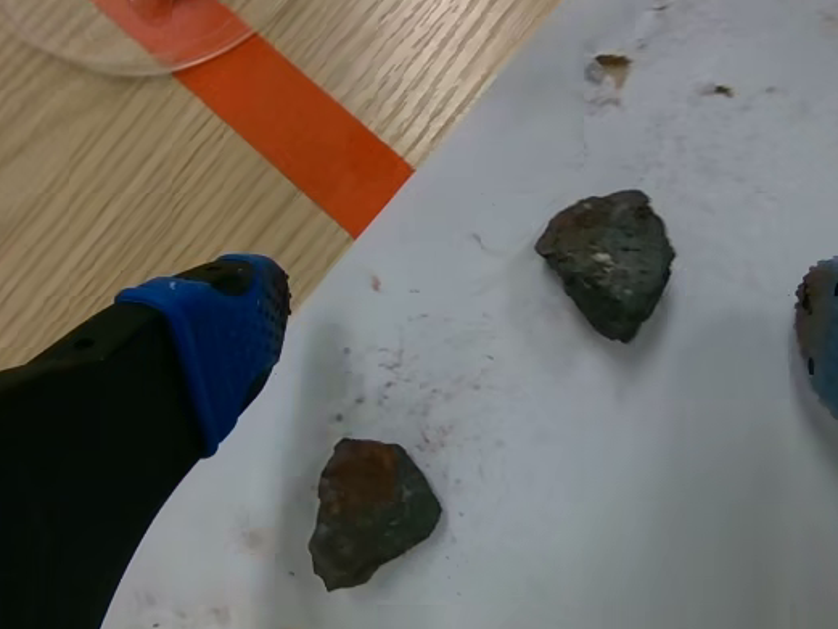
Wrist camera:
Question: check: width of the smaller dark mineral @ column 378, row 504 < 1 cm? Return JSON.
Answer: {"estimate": false}

